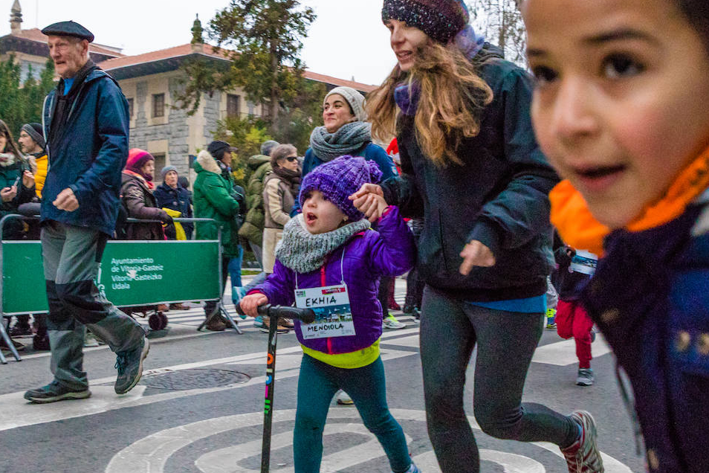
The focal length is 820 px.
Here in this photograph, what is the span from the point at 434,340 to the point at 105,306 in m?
3.24

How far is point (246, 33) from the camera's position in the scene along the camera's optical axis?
27.6 metres

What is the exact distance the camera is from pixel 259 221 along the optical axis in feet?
31.3

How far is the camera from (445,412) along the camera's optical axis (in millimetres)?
2789

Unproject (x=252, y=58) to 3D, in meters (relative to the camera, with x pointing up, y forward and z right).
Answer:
(5.78, 27.33, -3.30)

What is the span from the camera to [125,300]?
8565 millimetres

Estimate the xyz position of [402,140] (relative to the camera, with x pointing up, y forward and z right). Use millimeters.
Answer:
(338, 2935, 171)

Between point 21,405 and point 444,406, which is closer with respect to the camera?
point 444,406

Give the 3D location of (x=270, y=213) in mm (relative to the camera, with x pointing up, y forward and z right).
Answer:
(244, 8800, -879)

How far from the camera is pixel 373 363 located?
10.8 ft

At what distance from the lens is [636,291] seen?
3.15 ft

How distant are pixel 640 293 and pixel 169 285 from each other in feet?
27.5

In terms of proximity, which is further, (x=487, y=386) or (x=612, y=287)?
(x=487, y=386)

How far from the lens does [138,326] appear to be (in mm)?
5634

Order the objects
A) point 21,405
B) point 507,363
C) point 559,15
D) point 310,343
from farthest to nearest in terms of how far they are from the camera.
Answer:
point 21,405 > point 310,343 > point 507,363 > point 559,15

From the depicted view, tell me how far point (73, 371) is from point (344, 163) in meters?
3.03

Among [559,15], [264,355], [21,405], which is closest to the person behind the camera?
[559,15]

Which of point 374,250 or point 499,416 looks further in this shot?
point 374,250

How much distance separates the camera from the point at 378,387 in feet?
10.7

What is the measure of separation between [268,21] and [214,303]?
63.9ft

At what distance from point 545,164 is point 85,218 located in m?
3.55

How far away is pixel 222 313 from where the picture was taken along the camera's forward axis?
9180 mm

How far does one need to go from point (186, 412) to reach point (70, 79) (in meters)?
2.37
